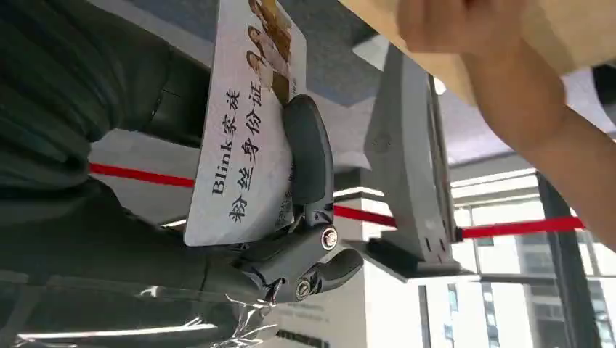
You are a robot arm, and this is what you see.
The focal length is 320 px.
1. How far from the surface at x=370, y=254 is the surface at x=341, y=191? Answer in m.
2.641 m
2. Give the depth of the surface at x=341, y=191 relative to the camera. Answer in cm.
376.8 cm
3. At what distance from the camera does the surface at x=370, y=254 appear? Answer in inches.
44.7 in
